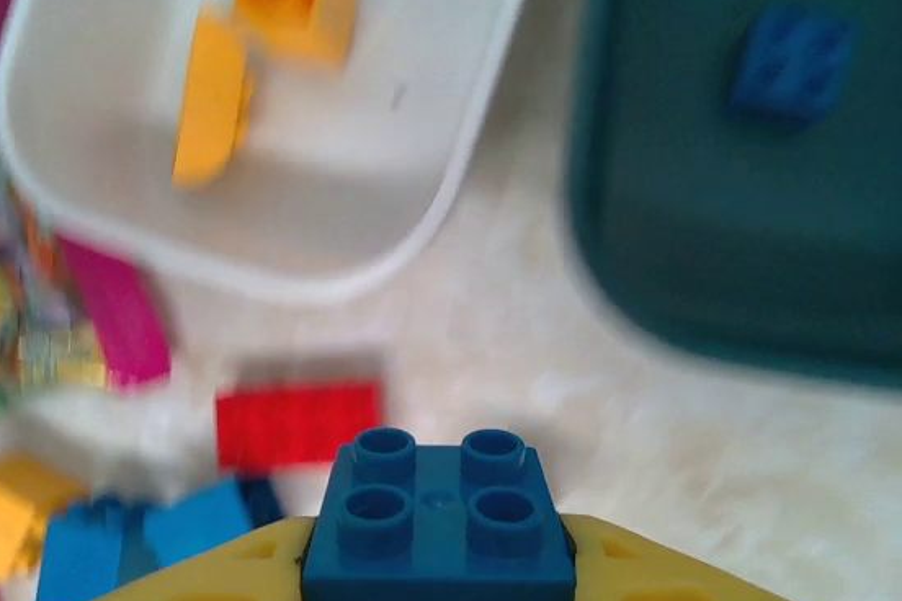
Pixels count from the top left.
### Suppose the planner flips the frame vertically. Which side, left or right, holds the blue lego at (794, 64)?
right

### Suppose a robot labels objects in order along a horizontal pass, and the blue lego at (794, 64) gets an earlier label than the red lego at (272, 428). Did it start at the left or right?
right

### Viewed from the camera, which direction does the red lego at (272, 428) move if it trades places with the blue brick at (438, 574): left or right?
right

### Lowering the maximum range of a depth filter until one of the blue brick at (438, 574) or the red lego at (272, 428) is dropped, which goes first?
the red lego

